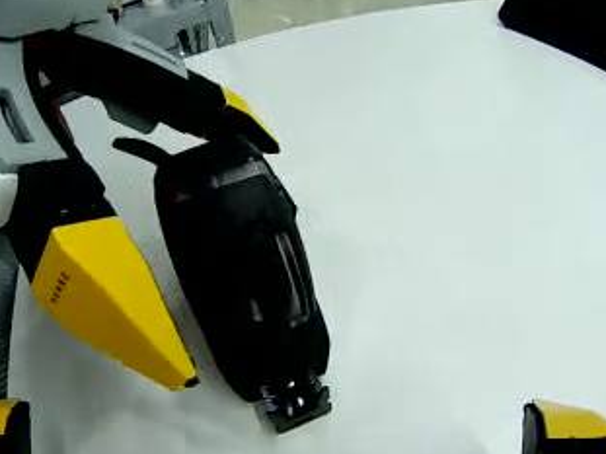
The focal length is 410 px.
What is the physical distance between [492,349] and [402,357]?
0.137 feet

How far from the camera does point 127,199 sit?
269 millimetres

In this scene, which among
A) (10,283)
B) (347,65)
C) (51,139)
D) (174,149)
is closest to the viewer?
(51,139)

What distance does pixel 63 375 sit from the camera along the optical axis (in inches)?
6.80

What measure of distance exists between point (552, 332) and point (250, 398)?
14.2 centimetres

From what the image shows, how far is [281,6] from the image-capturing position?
10.268 feet

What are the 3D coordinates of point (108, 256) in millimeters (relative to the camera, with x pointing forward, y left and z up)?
(97, 49, -8)

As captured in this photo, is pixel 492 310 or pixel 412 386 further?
pixel 492 310

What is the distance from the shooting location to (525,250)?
0.203m

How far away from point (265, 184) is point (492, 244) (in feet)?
0.456

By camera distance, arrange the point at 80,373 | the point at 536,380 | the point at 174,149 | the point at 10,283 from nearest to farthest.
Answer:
the point at 536,380, the point at 80,373, the point at 10,283, the point at 174,149

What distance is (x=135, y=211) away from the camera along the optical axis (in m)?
0.259

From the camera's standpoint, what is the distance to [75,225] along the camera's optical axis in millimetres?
94

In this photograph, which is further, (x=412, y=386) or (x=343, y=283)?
(x=343, y=283)

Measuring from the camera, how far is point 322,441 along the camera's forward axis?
0.147m

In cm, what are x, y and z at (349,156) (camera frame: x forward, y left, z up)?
(27.7, -3.2, 4.7)

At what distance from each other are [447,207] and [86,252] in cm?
19.7

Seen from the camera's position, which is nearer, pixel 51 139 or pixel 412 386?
pixel 51 139

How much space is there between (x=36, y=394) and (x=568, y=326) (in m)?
0.265

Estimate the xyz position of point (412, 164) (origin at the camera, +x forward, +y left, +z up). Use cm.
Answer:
(26.4, -7.2, 4.1)

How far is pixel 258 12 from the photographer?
3.067m

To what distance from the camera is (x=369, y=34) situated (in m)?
0.450

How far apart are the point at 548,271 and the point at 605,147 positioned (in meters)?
0.157
